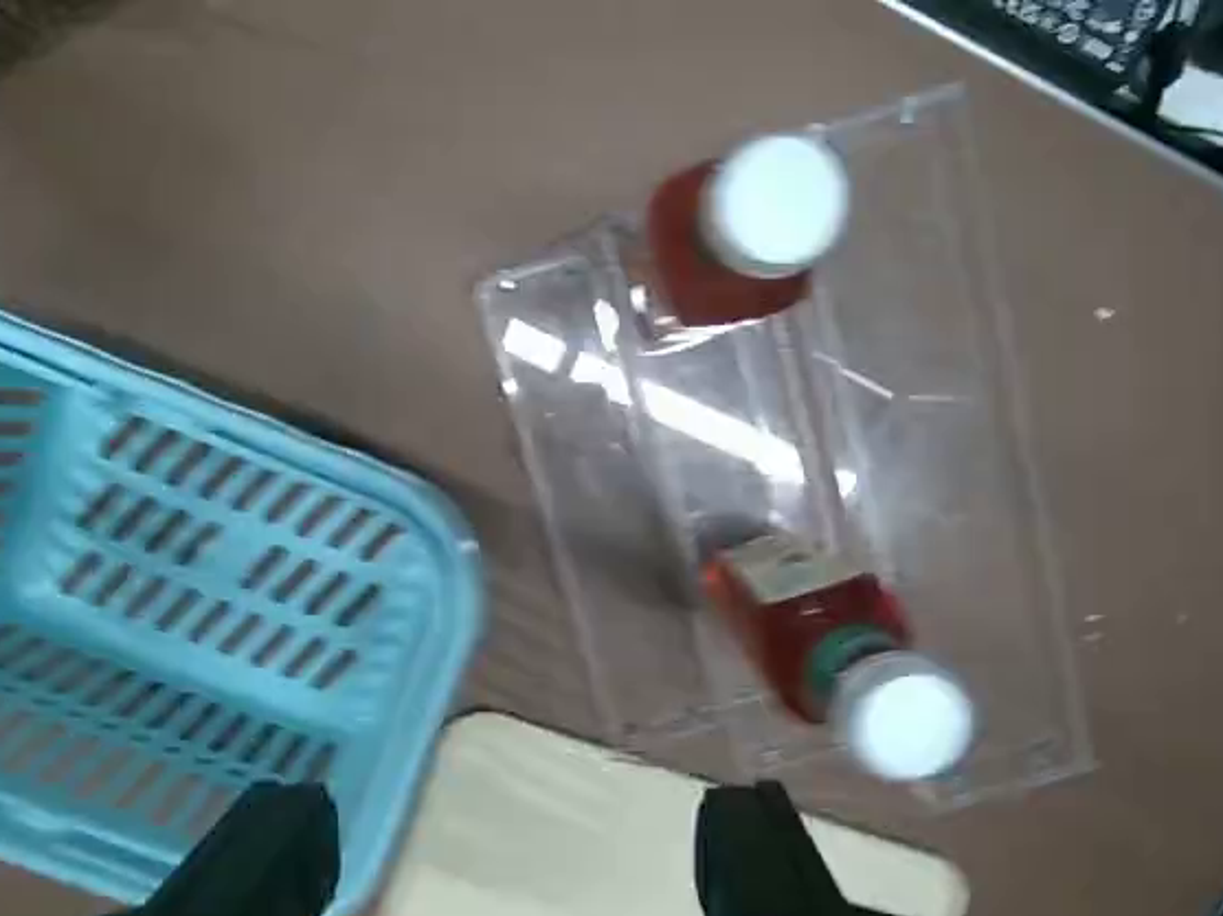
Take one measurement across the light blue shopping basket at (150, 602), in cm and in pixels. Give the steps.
Physical size ≈ 23.3 cm
Edges: (25, 866), (196, 388)
Size in pixels = √((196 - 25)² + (866 - 388)²) = 508 px
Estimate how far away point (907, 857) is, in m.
0.581
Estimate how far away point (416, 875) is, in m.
0.581
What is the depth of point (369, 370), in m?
0.529
